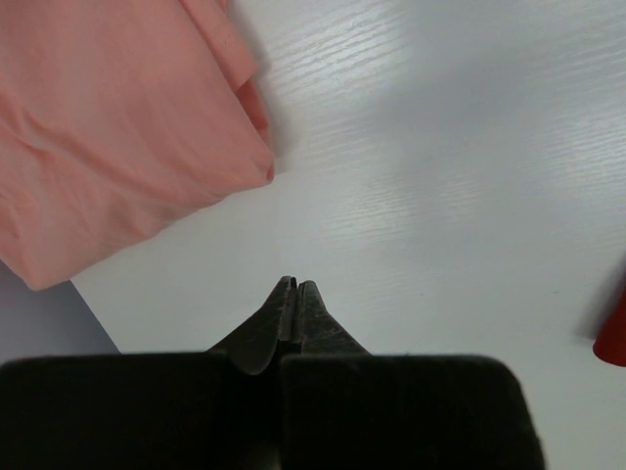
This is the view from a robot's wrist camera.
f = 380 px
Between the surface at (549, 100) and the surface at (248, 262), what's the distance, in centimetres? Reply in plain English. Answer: Straight-line distance, the surface at (549, 100) to the surface at (248, 262): 20 cm.
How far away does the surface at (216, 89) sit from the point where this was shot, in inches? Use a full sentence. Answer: The surface at (216, 89) sits 7 in from the camera.
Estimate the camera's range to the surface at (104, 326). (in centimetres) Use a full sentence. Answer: The surface at (104, 326) has a depth from the camera of 34 cm.
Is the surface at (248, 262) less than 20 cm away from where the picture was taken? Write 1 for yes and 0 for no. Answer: 0
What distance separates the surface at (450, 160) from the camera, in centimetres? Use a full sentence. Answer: From the viewpoint of this photo, the surface at (450, 160) is 21 cm away.
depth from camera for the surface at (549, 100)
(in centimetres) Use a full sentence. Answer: The range from the camera to the surface at (549, 100) is 18 cm.
